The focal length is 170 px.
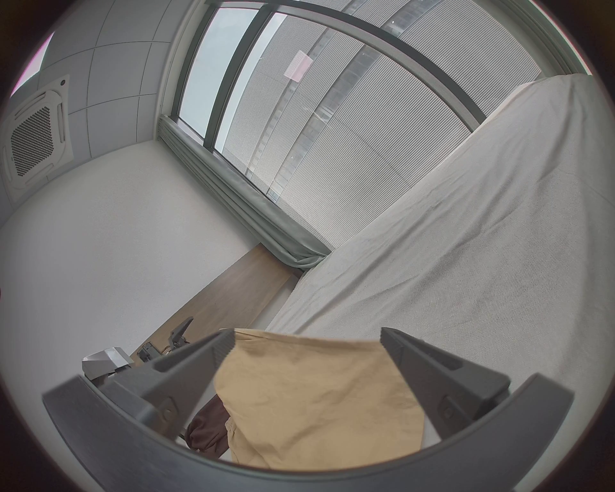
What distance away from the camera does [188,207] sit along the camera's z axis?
4.138 feet

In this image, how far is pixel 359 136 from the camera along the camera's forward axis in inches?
35.27

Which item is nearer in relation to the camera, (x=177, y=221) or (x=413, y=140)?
(x=413, y=140)

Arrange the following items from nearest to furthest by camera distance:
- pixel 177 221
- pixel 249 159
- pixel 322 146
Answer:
pixel 322 146
pixel 177 221
pixel 249 159

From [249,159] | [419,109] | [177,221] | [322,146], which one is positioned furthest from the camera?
[249,159]

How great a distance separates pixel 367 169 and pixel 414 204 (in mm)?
512

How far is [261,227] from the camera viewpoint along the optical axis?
4.340 feet

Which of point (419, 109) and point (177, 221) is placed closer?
point (419, 109)

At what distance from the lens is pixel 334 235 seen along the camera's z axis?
51.53 inches

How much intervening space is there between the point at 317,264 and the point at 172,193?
4.837ft

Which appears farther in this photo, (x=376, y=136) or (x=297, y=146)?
(x=297, y=146)

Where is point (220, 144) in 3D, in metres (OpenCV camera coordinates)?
(-0.864, -1.006, 1.367)

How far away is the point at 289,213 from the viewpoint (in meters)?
1.40

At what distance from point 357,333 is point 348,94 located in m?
1.22

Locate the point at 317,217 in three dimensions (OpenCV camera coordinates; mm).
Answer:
(81, -225, 1305)

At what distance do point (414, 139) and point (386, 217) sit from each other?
1.729ft

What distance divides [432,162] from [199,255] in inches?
66.44

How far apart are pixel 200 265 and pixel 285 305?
683 mm

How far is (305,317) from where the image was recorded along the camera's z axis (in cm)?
63.3

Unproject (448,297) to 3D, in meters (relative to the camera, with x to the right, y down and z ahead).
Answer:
(0.215, 0.078, 0.197)

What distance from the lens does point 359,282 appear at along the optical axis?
495 mm

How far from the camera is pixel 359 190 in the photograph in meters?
1.06

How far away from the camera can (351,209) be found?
1.15 metres
